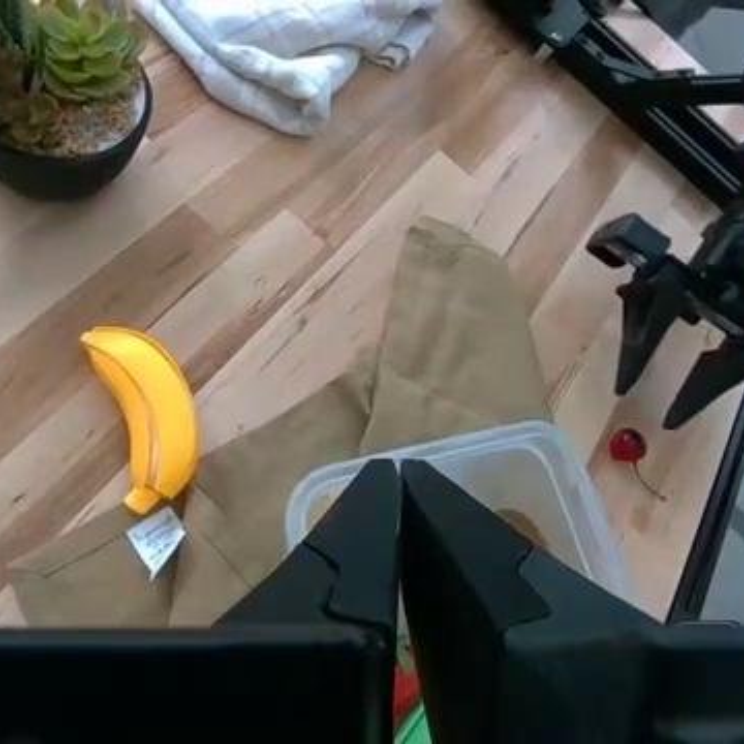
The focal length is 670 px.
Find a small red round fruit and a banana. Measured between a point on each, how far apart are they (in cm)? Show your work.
Small red round fruit: at (625, 443), depth ≈ 46.2 cm
Banana: at (139, 370), depth ≈ 33.2 cm
Gap across the image ≈ 29.9 cm
Depth gap = 46.2 - 33.2 = 13.0 cm
Distance = √(gap across the image² + depth gap²) = √(29.9² + 13.0²) = 32.6 cm
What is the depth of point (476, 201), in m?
0.517
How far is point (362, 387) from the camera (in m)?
0.412
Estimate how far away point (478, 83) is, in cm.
57.5
